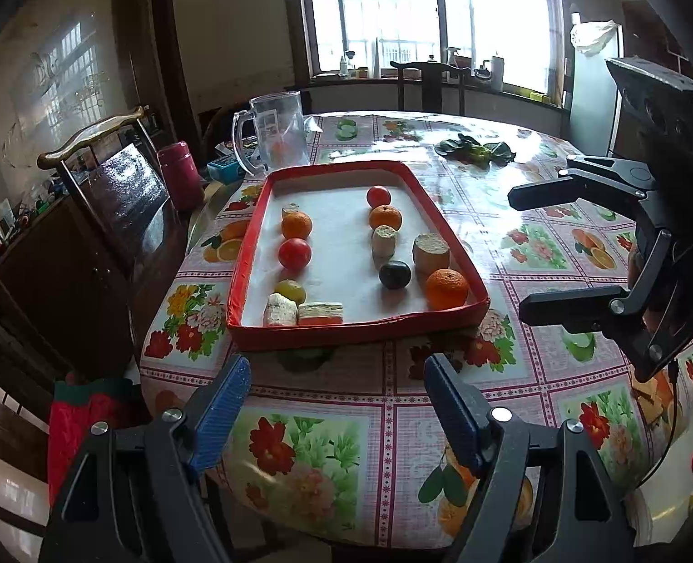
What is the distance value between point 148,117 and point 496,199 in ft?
5.448

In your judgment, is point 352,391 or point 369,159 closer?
point 352,391

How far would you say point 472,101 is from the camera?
132.9 cm

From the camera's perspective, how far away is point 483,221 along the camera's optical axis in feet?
1.067

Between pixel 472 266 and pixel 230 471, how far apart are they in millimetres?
247

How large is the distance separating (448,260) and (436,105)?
1522mm

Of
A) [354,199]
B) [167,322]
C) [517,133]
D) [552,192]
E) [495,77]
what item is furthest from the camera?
[495,77]

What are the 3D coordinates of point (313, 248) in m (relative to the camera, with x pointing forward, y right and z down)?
(0.297, -0.036, -0.036)

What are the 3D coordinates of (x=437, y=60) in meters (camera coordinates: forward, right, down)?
(1.284, 0.590, -1.392)

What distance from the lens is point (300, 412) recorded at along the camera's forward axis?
17.2cm

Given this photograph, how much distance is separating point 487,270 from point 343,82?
163.7 centimetres

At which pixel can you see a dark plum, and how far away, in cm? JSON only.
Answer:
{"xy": [394, 274], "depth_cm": 23.3}

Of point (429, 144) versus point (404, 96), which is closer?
point (429, 144)

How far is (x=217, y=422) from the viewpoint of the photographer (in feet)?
0.249

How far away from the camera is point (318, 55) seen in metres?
1.379

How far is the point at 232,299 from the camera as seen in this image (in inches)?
8.29

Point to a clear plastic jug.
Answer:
(277, 130)

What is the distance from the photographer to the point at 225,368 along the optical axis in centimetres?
9.6

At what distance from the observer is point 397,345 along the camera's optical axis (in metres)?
0.208

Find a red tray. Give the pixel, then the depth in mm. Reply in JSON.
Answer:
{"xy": [459, 254], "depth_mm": 247}

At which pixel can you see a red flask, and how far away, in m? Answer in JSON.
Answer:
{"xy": [180, 176], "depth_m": 0.433}

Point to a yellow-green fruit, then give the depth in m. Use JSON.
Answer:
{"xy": [291, 291], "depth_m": 0.224}
